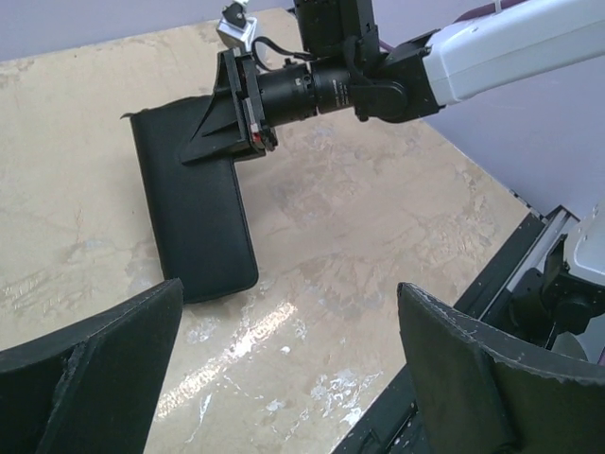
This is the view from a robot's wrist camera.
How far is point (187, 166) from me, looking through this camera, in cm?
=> Around 38.3cm.
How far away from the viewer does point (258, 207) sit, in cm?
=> Around 51.7cm.
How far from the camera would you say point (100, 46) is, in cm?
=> Around 61.9cm.
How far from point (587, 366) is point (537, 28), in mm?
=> Around 291mm.
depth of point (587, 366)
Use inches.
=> Around 2.7in.
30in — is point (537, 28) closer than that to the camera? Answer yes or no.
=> Yes.
